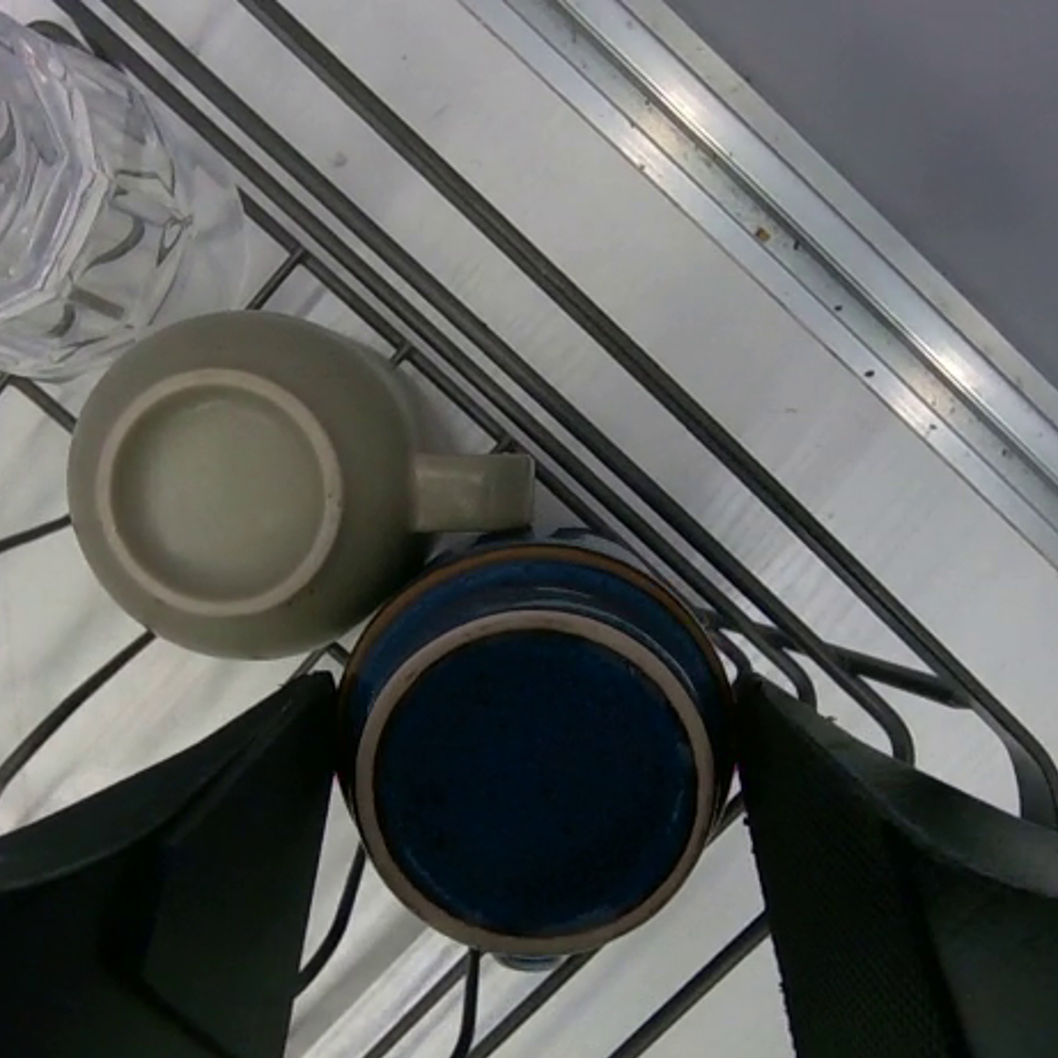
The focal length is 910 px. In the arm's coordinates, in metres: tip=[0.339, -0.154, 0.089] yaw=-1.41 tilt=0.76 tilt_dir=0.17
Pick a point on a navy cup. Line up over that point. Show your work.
Navy cup: at (533, 792)
Spot straight below the gripper: (530, 673)
Gap right in the image ≈ 0.001 m
Gap up in the image ≈ -0.010 m
Image right, in the arm's axes = (cos(yaw), sin(yaw)) = (cos(-1.41), sin(-1.41)) = (0.160, -0.987)
Image up, in the arm's axes = (-sin(yaw), cos(yaw)) = (0.987, 0.160)
Move = gap right × image right + gap up × image up = 0.001 × (0.160, -0.987) + (-0.010) × (0.987, 0.160) = (-0.010, -0.003) m
Target = tip + move = (0.339, -0.154) + (-0.010, -0.003) = (0.329, -0.157) m
Length of the move = √((-0.010)² + (-0.003)²) = 0.010 m
Lined up before moving (within 0.02 m)? 0.010 < 0.02, so yes
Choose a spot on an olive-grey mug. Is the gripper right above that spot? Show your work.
Olive-grey mug: at (235, 494)
Spot straight below the gripper: (530, 673)
Gap right in the image ≈ -0.046 m
Gap up in the image ≈ 0.030 m
Image right, in the arm's axes = (cos(yaw), sin(yaw)) = (cos(-1.41), sin(-1.41)) = (0.160, -0.987)
Image up, in the arm's axes = (-sin(yaw), cos(yaw)) = (0.987, 0.160)
Move = gap right × image right + gap up × image up = -0.046 × (0.160, -0.987) + 0.030 × (0.987, 0.160) = (0.022, 0.050) m
Target = tip + move = (0.339, -0.154) + (0.022, 0.050) = (0.361, -0.104) m
Length of the move = √(0.022² + 0.050²) = 0.055 m
Lined up (within 0.02 m)? 0.055 ≥ 0.02, so no
